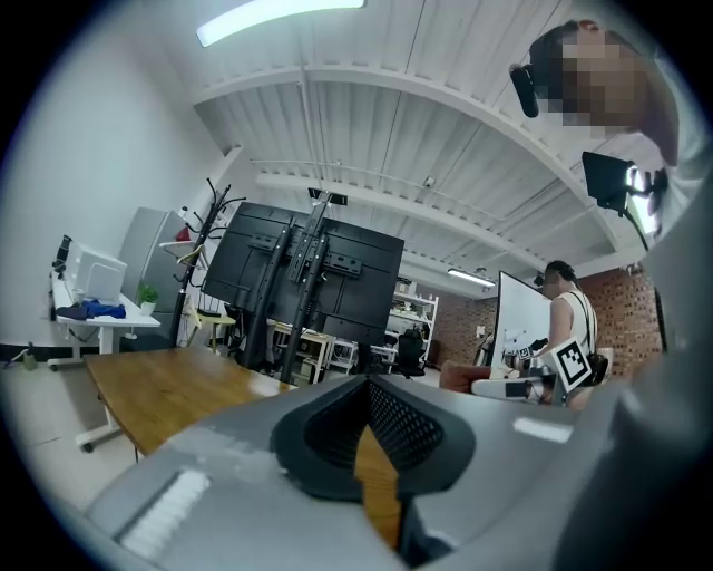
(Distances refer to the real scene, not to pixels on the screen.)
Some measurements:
As the crow flies, the spot at pixel [299, 222] to the spot at pixel [418, 393] is 110.8 cm.
In camera coordinates, the spot at pixel [214, 290] has a depth of 82.4 cm.
As far as I can tell, the spot at pixel [418, 393] is 8.0 cm from the camera.
